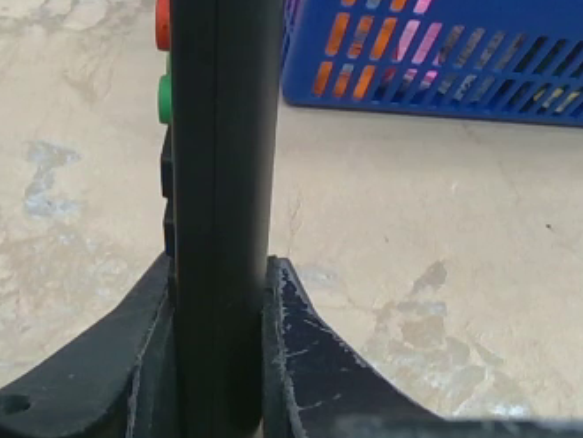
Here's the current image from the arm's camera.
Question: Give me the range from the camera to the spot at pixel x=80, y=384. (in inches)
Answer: 3.2

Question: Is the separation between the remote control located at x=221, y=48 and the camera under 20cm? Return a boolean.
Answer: true

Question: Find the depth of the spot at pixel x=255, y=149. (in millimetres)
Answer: 89

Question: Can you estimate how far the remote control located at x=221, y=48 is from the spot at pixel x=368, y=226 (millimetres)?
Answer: 367

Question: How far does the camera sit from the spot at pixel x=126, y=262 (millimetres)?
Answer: 381

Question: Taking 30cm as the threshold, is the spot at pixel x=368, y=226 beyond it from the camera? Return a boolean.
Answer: true

